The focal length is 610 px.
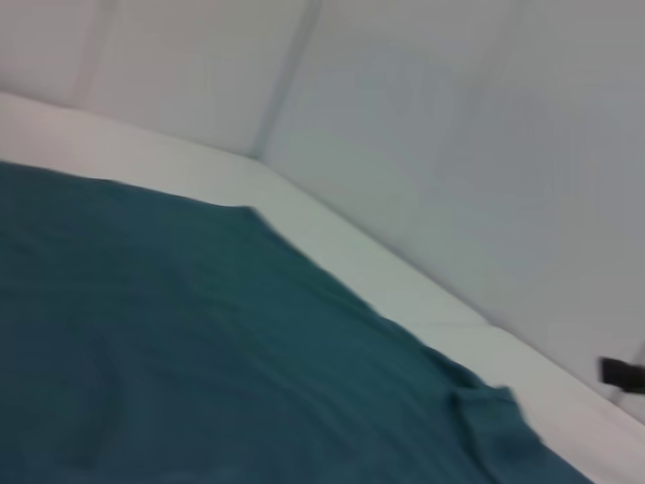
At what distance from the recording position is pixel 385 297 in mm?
777

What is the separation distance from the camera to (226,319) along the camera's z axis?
0.509 meters

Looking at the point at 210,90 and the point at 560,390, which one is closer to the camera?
the point at 560,390

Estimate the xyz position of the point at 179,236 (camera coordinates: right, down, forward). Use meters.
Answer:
(-0.141, -0.010, 0.640)

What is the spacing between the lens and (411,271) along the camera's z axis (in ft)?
3.175

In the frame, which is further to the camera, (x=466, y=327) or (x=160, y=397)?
(x=466, y=327)

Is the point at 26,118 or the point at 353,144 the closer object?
the point at 26,118

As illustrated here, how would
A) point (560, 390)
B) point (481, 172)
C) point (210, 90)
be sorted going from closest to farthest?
point (560, 390) < point (481, 172) < point (210, 90)

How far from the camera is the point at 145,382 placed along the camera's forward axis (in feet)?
1.239

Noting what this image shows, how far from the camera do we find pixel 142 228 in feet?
2.015

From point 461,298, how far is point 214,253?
1.522 ft

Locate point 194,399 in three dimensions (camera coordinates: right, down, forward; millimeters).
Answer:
(-76, 96, 384)

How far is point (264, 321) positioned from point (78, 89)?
1.924 feet

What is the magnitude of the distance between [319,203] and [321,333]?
0.592 meters

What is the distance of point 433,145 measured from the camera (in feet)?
3.276

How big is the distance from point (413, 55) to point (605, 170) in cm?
37.0

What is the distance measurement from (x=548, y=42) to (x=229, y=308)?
2.093 ft

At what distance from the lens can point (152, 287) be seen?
0.503 m

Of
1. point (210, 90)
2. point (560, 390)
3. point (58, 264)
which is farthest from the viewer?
point (210, 90)

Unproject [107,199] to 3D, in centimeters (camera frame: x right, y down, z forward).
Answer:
(-21.7, -4.9, 64.5)

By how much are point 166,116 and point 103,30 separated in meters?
0.178

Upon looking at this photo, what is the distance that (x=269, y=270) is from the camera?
0.664 meters

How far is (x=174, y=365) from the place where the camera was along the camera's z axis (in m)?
0.410
